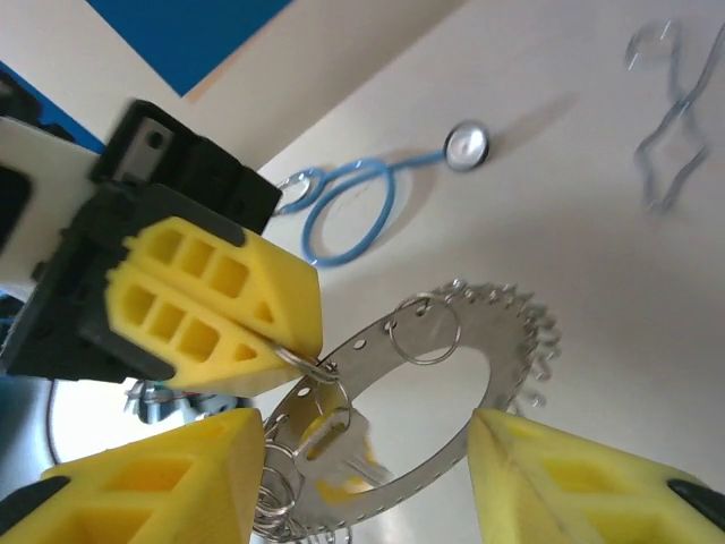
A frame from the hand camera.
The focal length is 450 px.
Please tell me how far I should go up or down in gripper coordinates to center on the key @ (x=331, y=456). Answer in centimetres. 4.3 centimetres down
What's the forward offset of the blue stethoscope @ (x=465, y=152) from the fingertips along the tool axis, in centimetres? Approximately 36.7 centimetres
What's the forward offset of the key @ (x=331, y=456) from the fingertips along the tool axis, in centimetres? Approximately 3.0 centimetres
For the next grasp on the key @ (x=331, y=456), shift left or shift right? Left
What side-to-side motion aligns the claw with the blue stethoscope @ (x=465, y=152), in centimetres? 9.6 centimetres to the right
